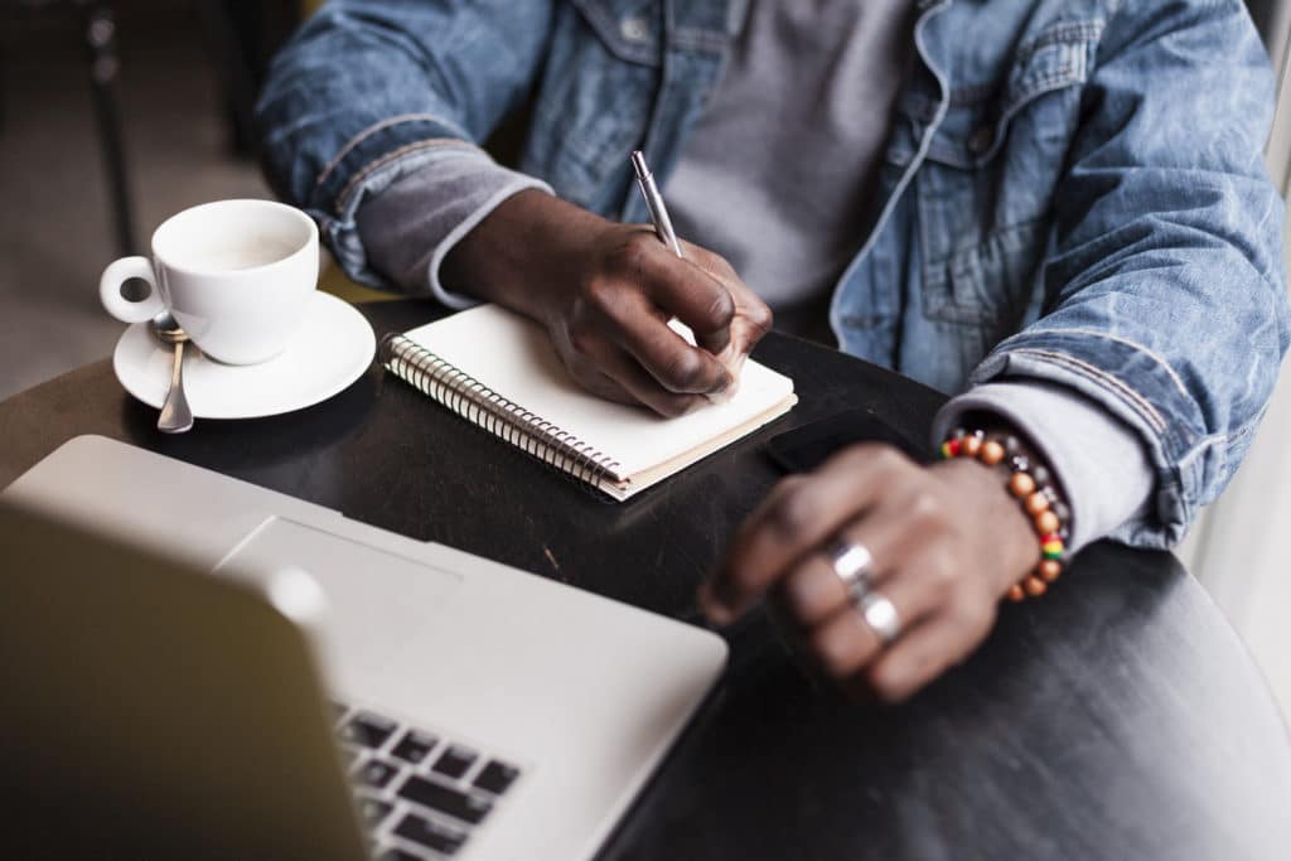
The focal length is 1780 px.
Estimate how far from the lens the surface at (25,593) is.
62.1cm
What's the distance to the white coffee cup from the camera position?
90.9cm
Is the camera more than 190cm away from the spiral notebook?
no
